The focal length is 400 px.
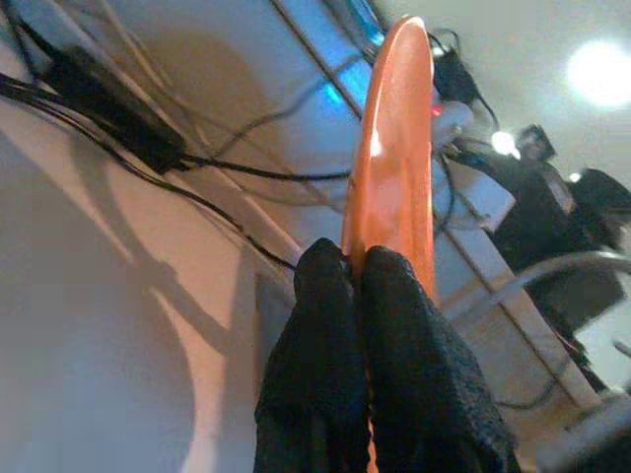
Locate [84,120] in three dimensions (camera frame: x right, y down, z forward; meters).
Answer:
(-0.199, -0.106, 0.335)

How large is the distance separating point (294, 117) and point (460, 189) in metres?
0.216

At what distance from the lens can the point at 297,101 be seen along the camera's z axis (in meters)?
0.423

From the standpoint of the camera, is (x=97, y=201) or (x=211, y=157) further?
(x=211, y=157)

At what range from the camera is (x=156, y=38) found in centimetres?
38.3

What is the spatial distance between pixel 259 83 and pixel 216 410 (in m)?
0.316

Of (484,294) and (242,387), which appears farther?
(484,294)

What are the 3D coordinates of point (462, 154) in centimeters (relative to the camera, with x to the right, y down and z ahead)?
(17.9, -11.3, 49.4)

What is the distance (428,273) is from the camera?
0.782 feet

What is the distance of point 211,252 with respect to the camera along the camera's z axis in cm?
37.8

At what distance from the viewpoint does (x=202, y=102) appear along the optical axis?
41.3cm

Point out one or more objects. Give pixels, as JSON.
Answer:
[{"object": "ceiling lamp", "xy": [599, 70]}]

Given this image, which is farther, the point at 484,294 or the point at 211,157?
the point at 484,294

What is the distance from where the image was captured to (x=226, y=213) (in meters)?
0.446

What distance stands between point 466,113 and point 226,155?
28.2 cm

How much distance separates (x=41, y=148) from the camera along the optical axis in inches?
10.62

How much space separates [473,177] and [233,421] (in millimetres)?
379

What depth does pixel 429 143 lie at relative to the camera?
8.74 inches
